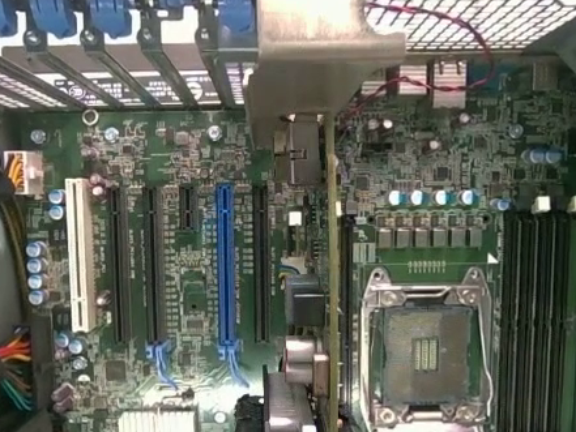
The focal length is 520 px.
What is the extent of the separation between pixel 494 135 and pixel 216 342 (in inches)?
7.83

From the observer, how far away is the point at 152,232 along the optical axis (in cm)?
29.2

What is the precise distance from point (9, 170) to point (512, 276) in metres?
0.281

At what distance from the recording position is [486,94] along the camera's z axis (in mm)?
299

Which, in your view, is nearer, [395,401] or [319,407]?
[319,407]

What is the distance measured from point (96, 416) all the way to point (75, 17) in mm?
222

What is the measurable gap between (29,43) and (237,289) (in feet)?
0.537

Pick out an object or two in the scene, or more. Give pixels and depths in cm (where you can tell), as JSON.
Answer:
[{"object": "motherboard", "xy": [188, 278], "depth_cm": 29.3}, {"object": "gpu", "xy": [333, 265]}, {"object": "CPU socket", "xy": [429, 350], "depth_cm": 29.9}]

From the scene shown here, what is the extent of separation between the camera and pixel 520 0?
0.174 meters

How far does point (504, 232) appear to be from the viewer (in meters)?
0.301

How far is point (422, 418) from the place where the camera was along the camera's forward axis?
0.967 feet

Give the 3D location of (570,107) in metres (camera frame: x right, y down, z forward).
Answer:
(0.160, -0.061, 0.304)

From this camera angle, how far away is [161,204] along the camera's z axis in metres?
0.292

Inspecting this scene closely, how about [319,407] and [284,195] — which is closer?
[319,407]

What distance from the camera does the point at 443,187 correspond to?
0.985 ft

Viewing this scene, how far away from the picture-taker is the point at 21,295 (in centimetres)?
29.0

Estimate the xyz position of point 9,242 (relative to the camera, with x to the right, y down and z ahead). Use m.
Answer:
(-0.158, 0.015, 0.284)

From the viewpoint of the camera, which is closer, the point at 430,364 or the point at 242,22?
the point at 242,22
